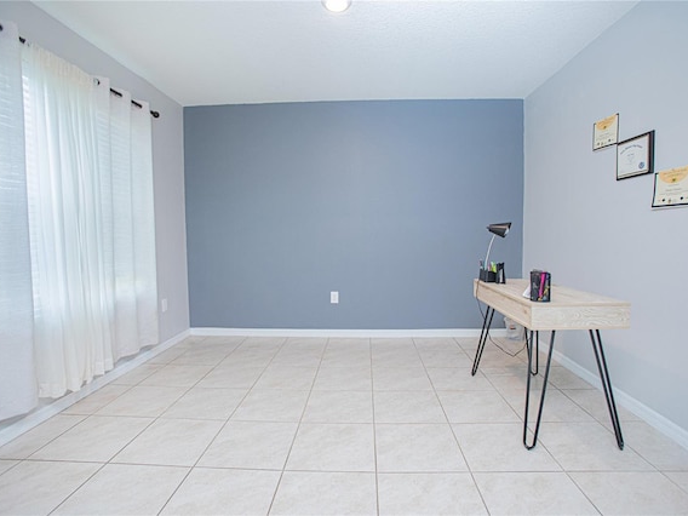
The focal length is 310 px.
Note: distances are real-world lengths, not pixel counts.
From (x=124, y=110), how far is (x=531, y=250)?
3.74 m

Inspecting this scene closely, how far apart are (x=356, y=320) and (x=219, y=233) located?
1.75 meters

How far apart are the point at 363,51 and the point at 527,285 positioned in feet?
6.77

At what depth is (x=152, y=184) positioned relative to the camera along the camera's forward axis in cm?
271

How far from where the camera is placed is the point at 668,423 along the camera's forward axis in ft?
5.34

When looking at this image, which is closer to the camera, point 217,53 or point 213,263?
point 217,53

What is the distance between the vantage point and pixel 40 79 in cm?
179

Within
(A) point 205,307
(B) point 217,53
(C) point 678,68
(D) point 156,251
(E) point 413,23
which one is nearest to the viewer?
(C) point 678,68

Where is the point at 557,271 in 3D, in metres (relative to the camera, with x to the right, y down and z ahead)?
(1.82, 0.12, 2.58)

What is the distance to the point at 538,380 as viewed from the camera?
2.25 metres

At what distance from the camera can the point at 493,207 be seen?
3.16 meters

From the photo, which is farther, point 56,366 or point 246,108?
point 246,108

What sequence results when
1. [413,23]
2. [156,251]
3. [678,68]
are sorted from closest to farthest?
[678,68] < [413,23] < [156,251]

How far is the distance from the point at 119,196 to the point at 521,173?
3628 millimetres

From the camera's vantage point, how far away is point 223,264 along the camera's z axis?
339cm

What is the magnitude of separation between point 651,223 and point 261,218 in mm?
3096

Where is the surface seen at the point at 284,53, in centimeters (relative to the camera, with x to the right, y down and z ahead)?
(-45, -154, 234)

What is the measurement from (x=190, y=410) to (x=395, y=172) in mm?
2685

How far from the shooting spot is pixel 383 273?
10.8ft

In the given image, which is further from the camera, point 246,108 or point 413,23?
point 246,108

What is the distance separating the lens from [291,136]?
10.7 feet

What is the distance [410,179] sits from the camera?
3201mm

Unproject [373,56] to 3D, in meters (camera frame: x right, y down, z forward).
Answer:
(0.23, -1.54, 2.36)
